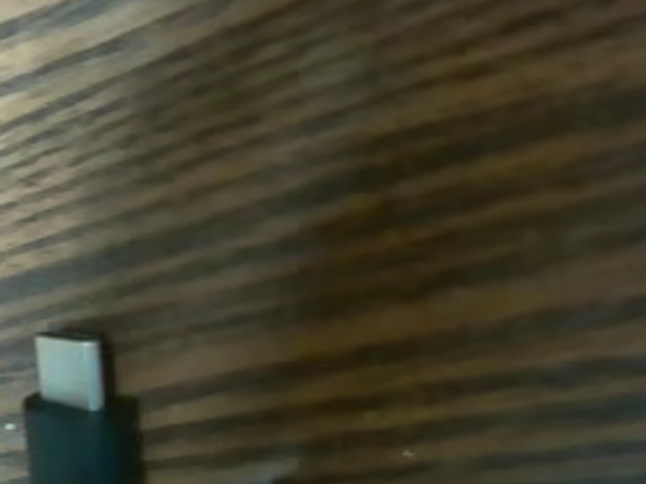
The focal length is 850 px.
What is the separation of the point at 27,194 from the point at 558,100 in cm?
4.8

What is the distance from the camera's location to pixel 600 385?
7.8cm

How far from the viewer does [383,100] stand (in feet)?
0.242

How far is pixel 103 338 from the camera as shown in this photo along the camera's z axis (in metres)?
0.085

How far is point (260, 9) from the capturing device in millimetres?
73

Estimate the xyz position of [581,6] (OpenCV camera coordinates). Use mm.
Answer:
(18, -17, 70)

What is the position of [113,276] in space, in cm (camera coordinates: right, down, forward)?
(-2.1, 0.3, 8.3)

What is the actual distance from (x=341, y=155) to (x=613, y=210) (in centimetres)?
2.1

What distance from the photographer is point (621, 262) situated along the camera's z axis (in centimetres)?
7.5

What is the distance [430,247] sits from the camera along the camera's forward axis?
0.077 meters

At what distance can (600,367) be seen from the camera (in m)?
0.078

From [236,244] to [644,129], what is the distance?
0.109 ft

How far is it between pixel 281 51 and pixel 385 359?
0.095ft

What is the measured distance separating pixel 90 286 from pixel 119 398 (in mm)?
13

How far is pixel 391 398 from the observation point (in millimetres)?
82

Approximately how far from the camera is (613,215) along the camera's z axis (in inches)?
2.90

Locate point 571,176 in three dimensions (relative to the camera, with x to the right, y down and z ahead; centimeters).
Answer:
(1.9, -0.5, 7.3)

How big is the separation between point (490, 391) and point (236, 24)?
0.128 ft
